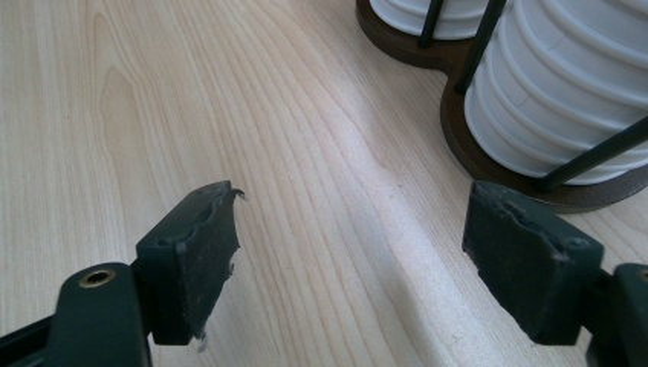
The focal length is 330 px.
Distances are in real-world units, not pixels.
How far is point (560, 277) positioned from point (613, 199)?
125mm

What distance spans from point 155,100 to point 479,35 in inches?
7.32

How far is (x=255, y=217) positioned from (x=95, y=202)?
0.301 feet

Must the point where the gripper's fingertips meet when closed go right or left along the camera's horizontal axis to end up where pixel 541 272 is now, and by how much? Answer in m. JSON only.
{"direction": "right", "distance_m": 0.035}

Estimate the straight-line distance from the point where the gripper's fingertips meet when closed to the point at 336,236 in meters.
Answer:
0.06

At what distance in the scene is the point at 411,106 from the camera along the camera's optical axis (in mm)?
192

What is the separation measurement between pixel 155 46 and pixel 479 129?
21.3 centimetres

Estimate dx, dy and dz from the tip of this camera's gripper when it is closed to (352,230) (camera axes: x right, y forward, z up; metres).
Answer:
(0.006, 0.053, -0.017)

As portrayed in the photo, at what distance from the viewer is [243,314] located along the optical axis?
153 mm

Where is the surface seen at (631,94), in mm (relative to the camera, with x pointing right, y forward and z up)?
(95, 101, 27)

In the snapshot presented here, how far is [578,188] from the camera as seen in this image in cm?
15.4

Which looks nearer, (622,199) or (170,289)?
(170,289)

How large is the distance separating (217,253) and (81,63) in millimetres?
220

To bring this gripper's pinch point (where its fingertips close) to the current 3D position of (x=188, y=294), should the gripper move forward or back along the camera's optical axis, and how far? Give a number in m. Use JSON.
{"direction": "back", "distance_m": 0.043}

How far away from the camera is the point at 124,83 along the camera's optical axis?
0.21m

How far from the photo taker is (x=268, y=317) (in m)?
0.15

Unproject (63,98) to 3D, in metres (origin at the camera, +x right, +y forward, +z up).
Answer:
(-0.169, 0.214, 0.055)

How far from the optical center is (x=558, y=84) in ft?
0.37

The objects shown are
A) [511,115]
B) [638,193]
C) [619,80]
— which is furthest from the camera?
[638,193]

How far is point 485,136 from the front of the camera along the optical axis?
0.16 m

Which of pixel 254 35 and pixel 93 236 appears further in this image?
pixel 254 35

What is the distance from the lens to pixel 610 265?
0.493 ft

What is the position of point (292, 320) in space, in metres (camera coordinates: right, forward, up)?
(-0.014, 0.151, -0.062)

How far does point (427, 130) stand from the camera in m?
0.18

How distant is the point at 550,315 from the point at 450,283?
8.9 centimetres

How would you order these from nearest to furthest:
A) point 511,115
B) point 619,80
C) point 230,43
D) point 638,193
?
point 619,80
point 511,115
point 638,193
point 230,43

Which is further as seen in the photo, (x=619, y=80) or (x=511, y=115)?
(x=511, y=115)
